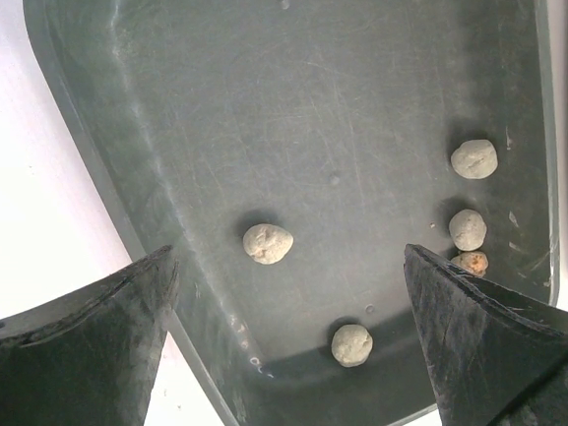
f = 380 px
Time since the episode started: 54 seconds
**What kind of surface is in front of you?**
It is a dark grey, scuffed tray with raised edges, set on a pale surface.

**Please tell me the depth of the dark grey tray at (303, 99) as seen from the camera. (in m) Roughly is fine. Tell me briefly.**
Somewhere near 0.25 m.

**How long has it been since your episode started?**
It has been 54 seconds since the episode started.

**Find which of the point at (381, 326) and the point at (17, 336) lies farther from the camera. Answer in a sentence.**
It's the point at (381, 326).

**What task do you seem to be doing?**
Probably picking up small, rounded lumps

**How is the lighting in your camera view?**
Bright, with soft shadows and a washed-out pale background

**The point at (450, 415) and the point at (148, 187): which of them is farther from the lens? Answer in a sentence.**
The point at (148, 187) sits farther back.

